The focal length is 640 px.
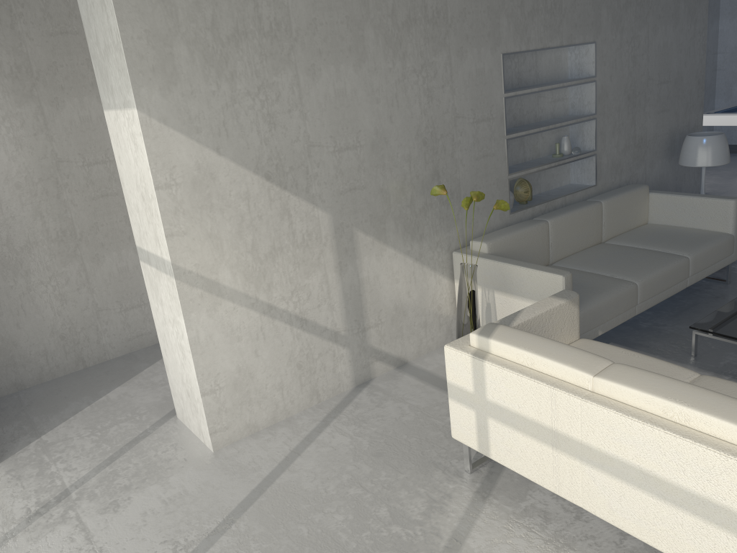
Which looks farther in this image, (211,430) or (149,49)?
(211,430)

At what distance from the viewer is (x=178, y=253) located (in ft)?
9.31

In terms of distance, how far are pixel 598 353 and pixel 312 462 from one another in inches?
54.4

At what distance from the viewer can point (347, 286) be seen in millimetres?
3436

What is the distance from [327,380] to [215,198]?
3.88 ft

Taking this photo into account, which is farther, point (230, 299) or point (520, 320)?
point (230, 299)

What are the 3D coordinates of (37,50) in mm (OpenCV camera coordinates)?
(-1965, -1342, 3783)

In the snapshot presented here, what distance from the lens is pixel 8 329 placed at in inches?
156

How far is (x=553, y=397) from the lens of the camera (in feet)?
7.18

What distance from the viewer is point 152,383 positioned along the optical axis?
13.0 feet

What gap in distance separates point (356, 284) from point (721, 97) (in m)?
7.43

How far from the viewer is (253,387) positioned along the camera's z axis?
320 centimetres

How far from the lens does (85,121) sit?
4.01 meters

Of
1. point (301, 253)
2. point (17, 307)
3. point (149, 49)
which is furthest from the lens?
point (17, 307)

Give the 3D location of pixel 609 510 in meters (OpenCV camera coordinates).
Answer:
(0.80, 0.78, 2.12)

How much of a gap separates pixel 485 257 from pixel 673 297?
1537mm

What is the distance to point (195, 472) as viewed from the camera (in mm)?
2982

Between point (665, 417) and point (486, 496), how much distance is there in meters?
0.90

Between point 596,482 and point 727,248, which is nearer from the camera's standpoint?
point 596,482

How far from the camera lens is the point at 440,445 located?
2.96 metres

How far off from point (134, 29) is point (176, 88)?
0.27m

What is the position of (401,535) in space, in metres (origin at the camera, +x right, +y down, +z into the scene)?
(0.12, 0.98, 2.43)

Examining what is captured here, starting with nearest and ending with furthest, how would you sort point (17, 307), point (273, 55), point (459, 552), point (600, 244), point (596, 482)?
1. point (596, 482)
2. point (459, 552)
3. point (273, 55)
4. point (17, 307)
5. point (600, 244)
